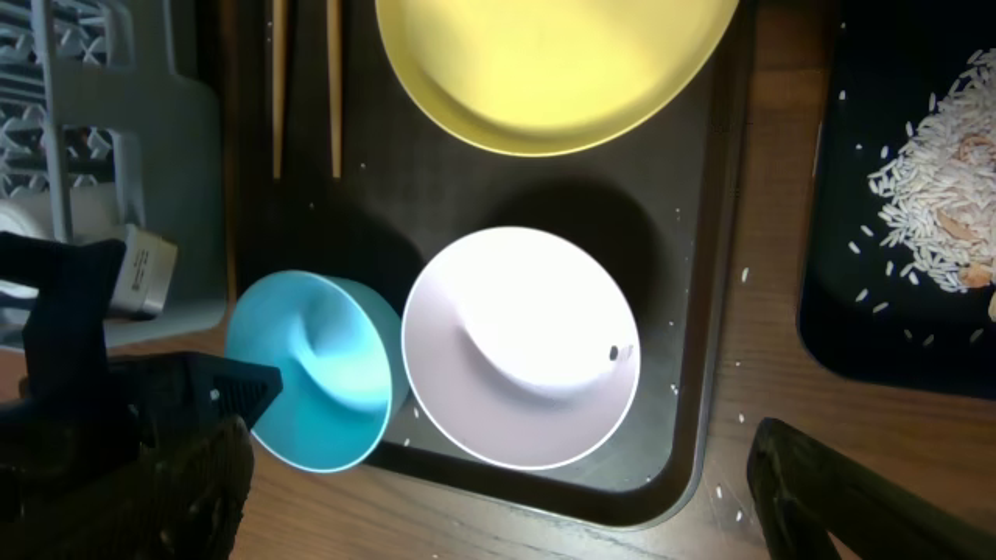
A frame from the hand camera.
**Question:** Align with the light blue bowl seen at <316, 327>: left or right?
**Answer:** Left

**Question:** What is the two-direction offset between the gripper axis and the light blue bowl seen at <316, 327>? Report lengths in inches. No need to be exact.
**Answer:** Left 5 in / down 4 in

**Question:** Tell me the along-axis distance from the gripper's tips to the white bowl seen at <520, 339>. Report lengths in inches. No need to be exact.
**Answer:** About 7 in

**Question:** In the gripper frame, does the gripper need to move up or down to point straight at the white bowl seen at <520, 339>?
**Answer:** Down

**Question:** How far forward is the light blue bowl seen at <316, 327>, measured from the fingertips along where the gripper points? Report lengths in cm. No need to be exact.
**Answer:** About 22 cm

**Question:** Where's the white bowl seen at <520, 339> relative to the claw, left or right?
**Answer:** Right

